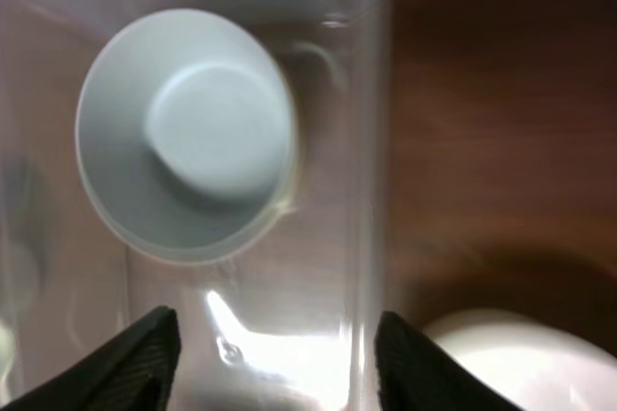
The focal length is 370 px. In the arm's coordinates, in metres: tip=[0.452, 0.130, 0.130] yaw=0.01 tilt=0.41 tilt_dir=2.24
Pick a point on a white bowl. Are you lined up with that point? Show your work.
White bowl: pixel (186, 119)
Where the gripper would land: (332, 237)
Offset right in the image ≈ -0.078 m
Offset up in the image ≈ 0.069 m
Image right, in the arm's axes = (cos(yaw), sin(yaw)) = (cos(0.01), sin(0.01)) = (1.000, 0.010)
Image up, in the arm's axes = (-sin(yaw), cos(yaw)) = (-0.010, 1.000)
Move = offset right × image right + offset up × image up = -0.078 × (1.000, 0.010) + 0.069 × (-0.010, 1.000) = (-0.079, 0.068) m
Goal = tip + move = (0.452, 0.130) + (-0.079, 0.068) = (0.373, 0.198) m
Length of the move = √((-0.079)² + 0.068²) = 0.104 m
Lined up (within 0.02 m)? 0.104 ≥ 0.02, so no
